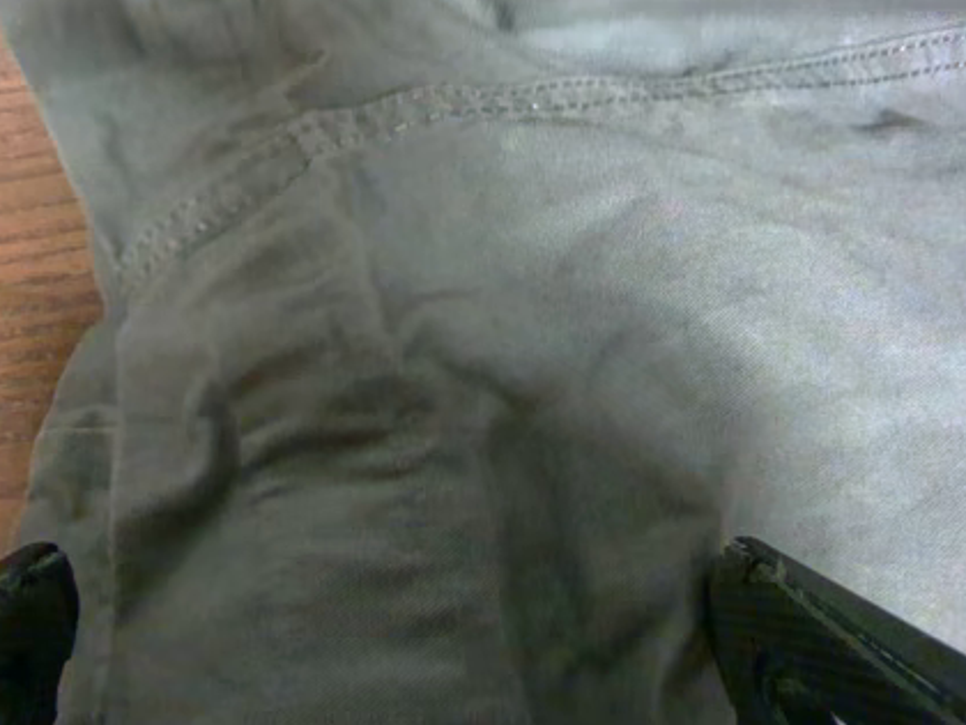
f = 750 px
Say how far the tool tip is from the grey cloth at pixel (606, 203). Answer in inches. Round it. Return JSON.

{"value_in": 3}

